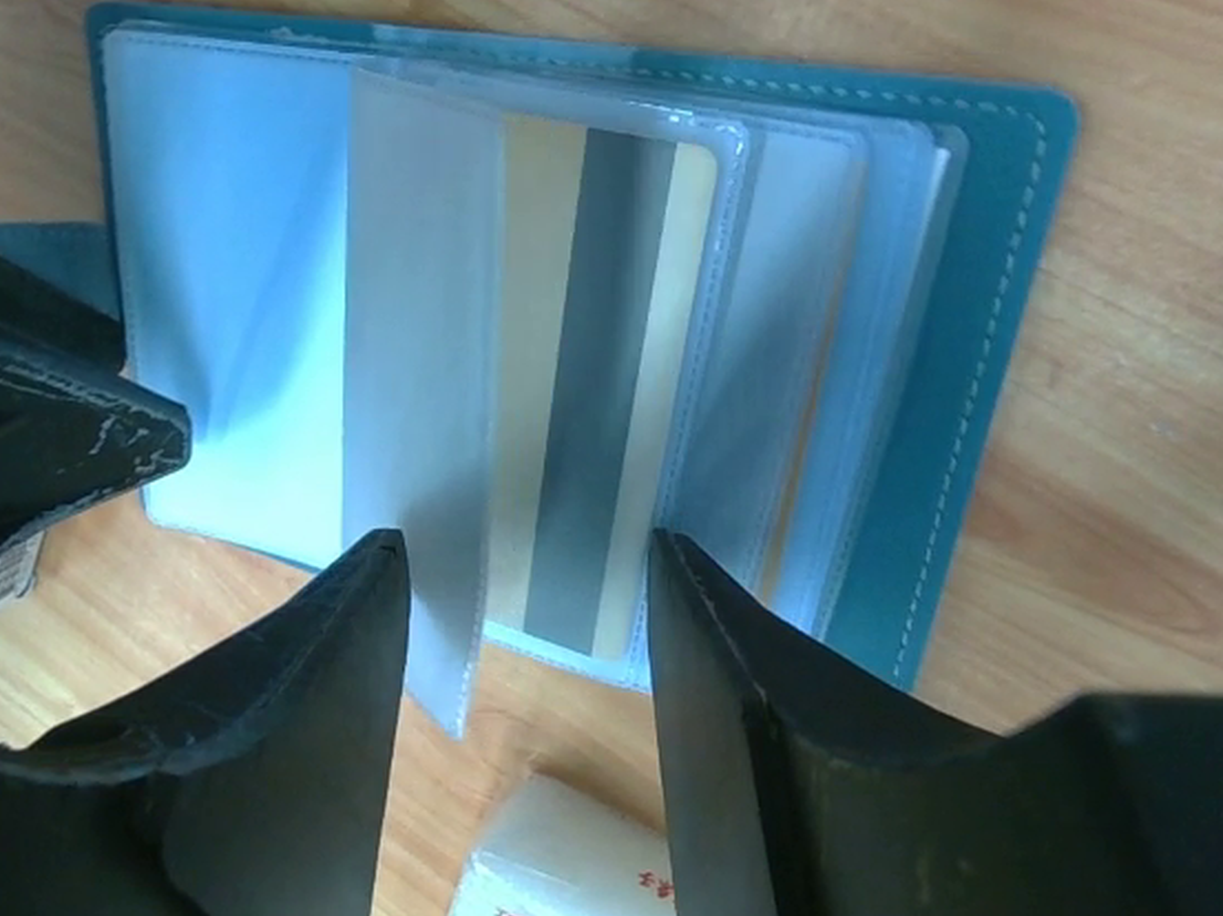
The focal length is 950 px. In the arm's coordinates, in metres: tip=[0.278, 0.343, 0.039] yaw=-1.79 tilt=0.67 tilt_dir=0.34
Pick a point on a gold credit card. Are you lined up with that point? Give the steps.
Gold credit card: pixel (536, 357)
Going straight down, the gripper lands at: (491, 549)
Error right in the image: about 0.006 m
Error up in the image: about 0.030 m
Image right, in the arm's axes = (cos(yaw), sin(yaw)) = (cos(-1.79), sin(-1.79)) = (-0.217, -0.976)
Image up, in the arm's axes = (-sin(yaw), cos(yaw)) = (0.976, -0.217)
Move = error right * image right + error up * image up = 0.006 * (-0.217, -0.976) + 0.030 * (0.976, -0.217) = (0.028, -0.012) m
Goal = tip + move = (0.278, 0.343) + (0.028, -0.012) = (0.306, 0.331) m
Distance to move = sqrt(0.028^2 + (-0.012)^2) = 0.030 m
Lined up (within 0.02 m)? 0.030 >= 0.02, so no
